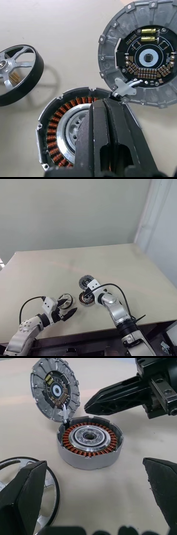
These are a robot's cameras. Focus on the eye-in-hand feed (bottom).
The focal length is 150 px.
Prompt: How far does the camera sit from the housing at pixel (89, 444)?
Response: 19.0cm.

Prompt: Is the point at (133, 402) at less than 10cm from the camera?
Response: Nope.

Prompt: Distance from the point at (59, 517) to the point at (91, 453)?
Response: 8.1cm.

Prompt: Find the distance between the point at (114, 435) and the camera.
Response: 21.1cm.

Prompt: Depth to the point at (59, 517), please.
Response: 14.1cm.

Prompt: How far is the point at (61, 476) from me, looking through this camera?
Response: 17.6cm.

